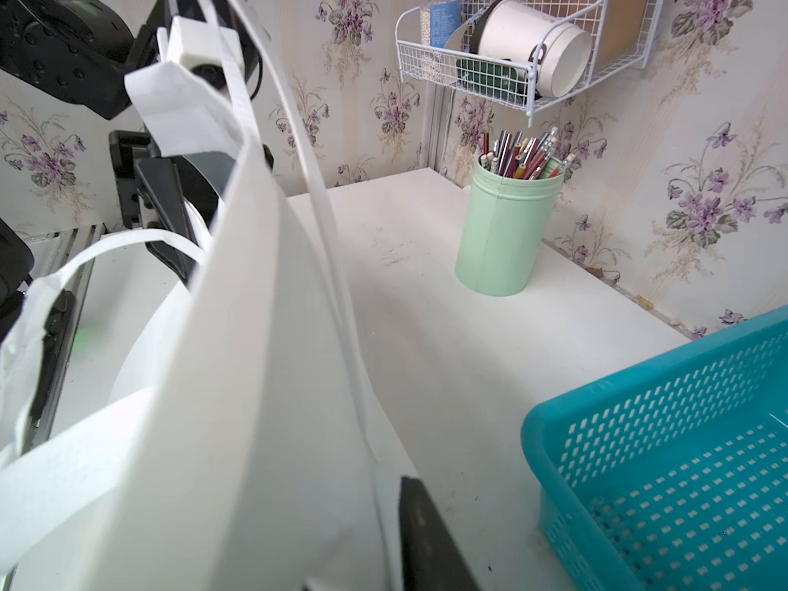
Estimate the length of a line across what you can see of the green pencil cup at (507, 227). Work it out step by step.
Actual span ~ 14.9 cm
Edge pixels: (495, 295), (517, 179)
Span in the image = sqrt((517 - 495)**2 + (295 - 179)**2) = 118 px
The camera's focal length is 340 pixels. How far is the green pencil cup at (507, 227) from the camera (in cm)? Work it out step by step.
Distance from the camera = focal length * actual span / span in the image = 340 * 14.9 / 118 = 42.9 cm
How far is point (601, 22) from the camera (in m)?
0.365
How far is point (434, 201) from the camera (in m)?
0.693
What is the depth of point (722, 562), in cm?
25.4
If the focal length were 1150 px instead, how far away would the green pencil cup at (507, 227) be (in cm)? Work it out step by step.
Distance from the camera = focal length * actual span / span in the image = 1150 * 14.9 / 118 = 145.2 cm
